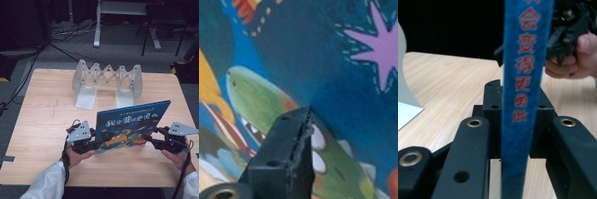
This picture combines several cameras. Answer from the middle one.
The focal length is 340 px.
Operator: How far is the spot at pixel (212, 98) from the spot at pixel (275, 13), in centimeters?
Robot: approx 9.2 cm
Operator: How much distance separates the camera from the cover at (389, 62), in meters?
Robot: It's roughly 0.069 m from the lens.
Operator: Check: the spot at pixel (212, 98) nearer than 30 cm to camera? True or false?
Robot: True.
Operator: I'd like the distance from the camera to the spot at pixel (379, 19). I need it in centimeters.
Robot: I'd say 6.5 cm.
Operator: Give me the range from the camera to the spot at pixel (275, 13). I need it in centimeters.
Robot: 8.7 cm.
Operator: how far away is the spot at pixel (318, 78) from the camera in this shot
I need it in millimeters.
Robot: Close to 87 mm.
